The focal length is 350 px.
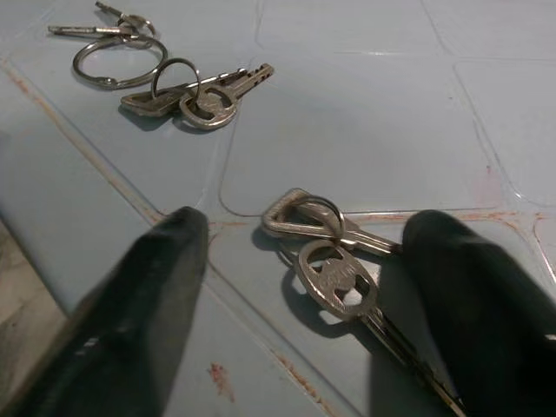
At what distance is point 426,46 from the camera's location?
18.9cm

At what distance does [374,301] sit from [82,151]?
0.377 feet

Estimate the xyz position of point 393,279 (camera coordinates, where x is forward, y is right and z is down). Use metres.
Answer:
(0.102, 0.032, 0.022)

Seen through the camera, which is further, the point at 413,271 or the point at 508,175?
the point at 508,175

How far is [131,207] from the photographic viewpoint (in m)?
0.114

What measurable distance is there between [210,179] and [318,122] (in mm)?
52

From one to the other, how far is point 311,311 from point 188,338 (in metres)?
0.032

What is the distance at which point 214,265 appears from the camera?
103 millimetres

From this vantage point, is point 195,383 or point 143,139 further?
point 143,139

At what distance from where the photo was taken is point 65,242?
4.09 inches

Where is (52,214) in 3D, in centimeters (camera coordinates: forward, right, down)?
(11.0, -7.3, 0.3)

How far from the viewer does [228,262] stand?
104mm

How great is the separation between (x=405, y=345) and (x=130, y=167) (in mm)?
105

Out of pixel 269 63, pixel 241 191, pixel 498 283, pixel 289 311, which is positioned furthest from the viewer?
pixel 269 63

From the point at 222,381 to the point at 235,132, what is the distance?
0.299 feet

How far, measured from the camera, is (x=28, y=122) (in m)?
0.138

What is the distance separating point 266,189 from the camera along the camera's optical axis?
12.2 centimetres

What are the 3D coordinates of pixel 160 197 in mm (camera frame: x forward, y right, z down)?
(118, -41, -2)

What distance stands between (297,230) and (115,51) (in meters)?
0.139

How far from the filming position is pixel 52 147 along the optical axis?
0.428 feet

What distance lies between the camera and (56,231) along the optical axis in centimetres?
10.6

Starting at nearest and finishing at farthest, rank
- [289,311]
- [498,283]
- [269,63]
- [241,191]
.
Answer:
1. [498,283]
2. [289,311]
3. [241,191]
4. [269,63]
